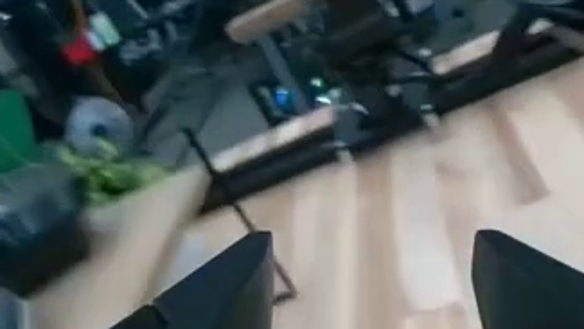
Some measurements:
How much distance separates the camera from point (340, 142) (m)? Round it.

0.69 m

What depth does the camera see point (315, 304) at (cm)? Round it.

49 cm

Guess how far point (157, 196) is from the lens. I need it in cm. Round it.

45 cm

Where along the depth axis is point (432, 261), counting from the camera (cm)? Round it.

46 cm

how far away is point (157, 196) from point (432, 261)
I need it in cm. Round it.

22 cm

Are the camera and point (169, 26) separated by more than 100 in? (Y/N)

Y

